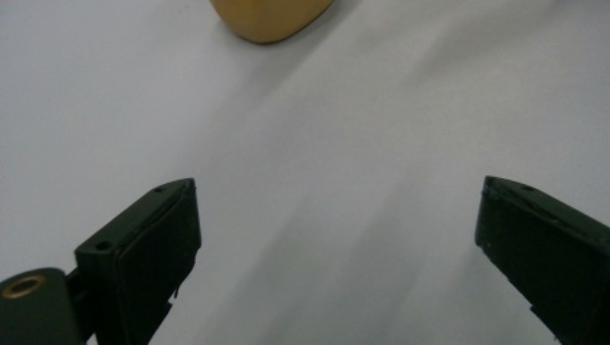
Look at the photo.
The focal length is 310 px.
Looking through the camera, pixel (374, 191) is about 13.8 centimetres away.
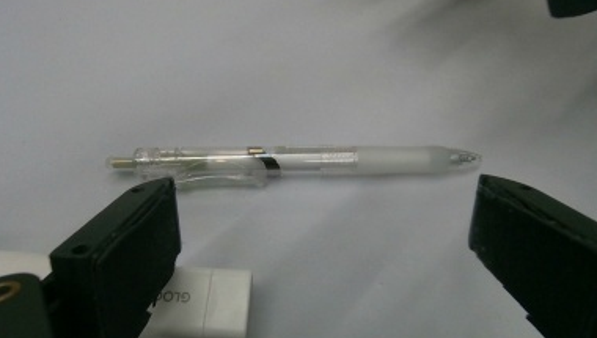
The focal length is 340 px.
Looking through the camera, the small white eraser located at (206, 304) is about 9.5 centimetres away.
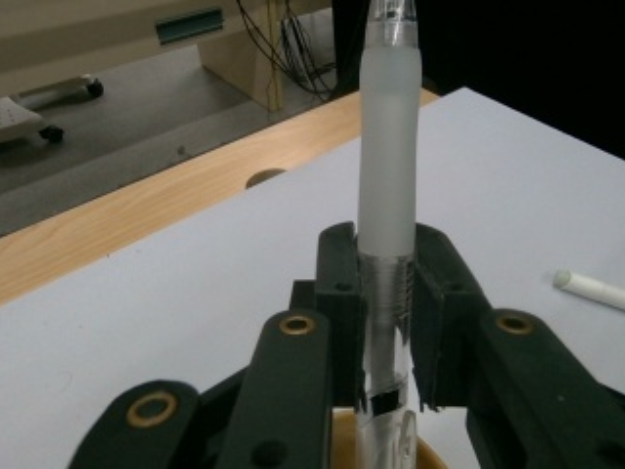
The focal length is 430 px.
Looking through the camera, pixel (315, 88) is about 180.5 centimetres away.
